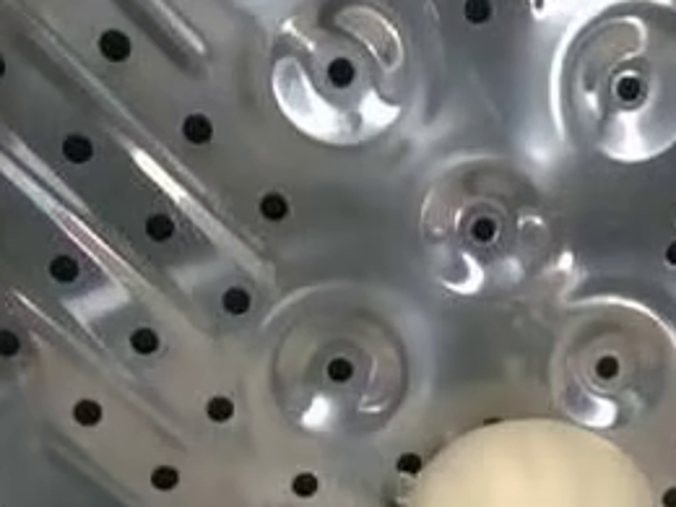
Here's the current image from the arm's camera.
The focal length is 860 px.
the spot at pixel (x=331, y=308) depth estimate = 9 in
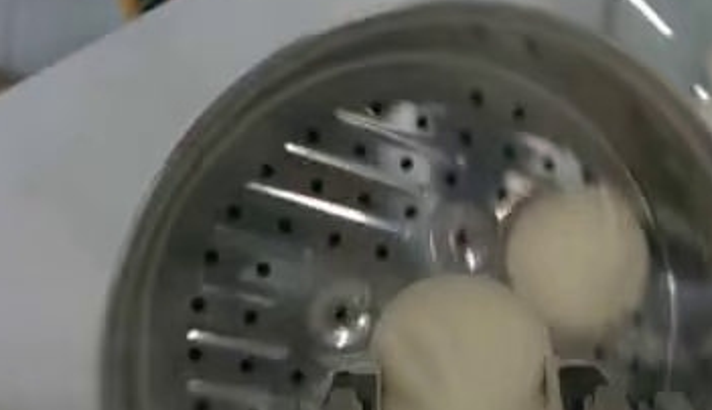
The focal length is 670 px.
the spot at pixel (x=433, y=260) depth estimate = 14 in
